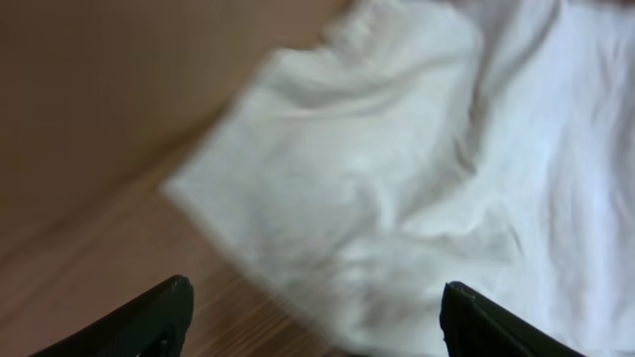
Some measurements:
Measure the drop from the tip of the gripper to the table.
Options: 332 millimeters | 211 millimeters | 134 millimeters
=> 134 millimeters
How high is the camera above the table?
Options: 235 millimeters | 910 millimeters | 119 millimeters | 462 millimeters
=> 235 millimeters
